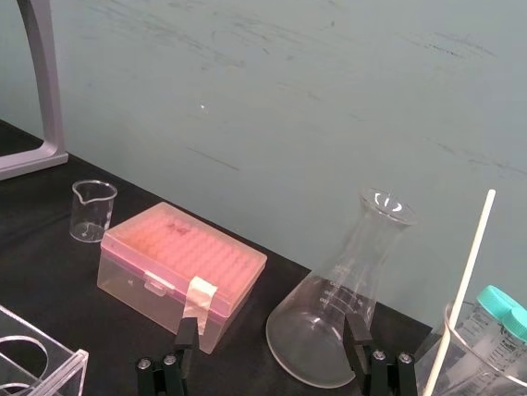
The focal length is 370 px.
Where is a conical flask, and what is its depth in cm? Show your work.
Location: (271, 339)
Edge pixels: (299, 381), (370, 191)
Apparent span = sqrt((370 - 299)**2 + (381 - 191)**2) = 203 px
Actual span ~ 15.5 cm
Distance = focal length * actual span / apparent span = 370 * 15.5 / 203 = 28.3 cm
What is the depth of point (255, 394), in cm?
26.3
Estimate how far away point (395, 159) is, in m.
0.60
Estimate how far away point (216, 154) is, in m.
0.71
